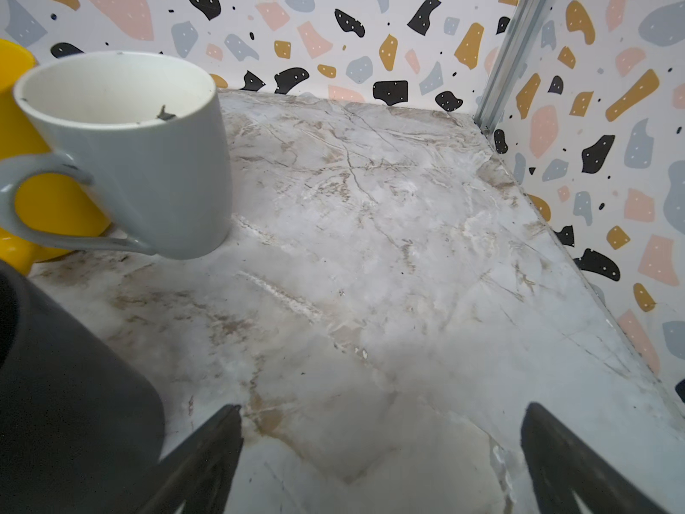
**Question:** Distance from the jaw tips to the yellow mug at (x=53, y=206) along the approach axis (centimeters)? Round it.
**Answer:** 10 centimeters

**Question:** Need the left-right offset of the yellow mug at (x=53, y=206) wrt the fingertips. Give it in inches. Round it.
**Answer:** Left 7 inches

